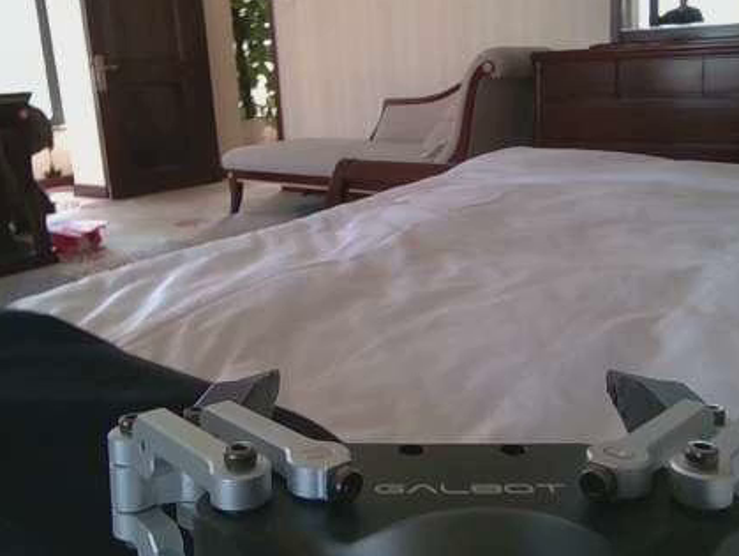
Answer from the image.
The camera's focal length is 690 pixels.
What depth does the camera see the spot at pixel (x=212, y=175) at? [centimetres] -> That's 549 cm.
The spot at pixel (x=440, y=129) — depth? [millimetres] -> It's 3439 mm away.
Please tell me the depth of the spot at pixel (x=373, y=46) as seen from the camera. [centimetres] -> Looks like 417 cm.
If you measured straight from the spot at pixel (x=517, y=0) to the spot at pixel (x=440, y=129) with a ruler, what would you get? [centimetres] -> The distance is about 84 cm.
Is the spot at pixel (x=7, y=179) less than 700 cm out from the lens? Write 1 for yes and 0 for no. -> 1
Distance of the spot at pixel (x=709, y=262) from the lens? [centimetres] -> The depth is 71 cm.
